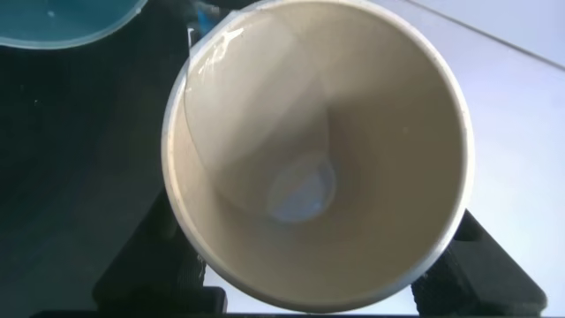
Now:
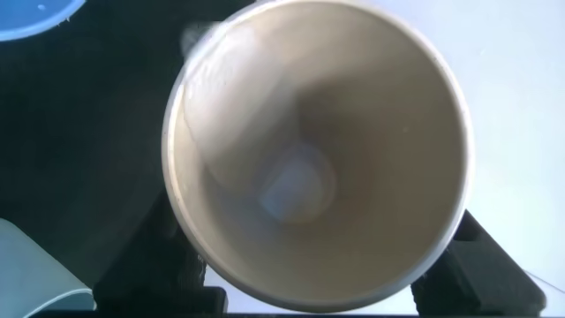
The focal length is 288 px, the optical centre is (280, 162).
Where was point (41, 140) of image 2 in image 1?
out of view
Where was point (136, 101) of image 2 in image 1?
out of view
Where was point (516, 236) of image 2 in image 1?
out of view
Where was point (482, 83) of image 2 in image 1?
out of view
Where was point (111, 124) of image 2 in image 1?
out of view
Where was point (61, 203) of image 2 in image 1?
out of view
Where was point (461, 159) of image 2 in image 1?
on the gripper
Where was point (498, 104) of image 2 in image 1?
out of view
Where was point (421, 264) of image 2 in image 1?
on the gripper
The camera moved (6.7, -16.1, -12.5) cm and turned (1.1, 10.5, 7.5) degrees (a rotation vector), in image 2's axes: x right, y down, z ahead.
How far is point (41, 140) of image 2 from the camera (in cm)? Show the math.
Match in image 1: out of view, so can't triangulate
Estimated depth ~ 21.1 cm
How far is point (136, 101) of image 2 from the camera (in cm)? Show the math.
Match in image 1: out of view, so can't triangulate
Estimated depth ~ 27.0 cm
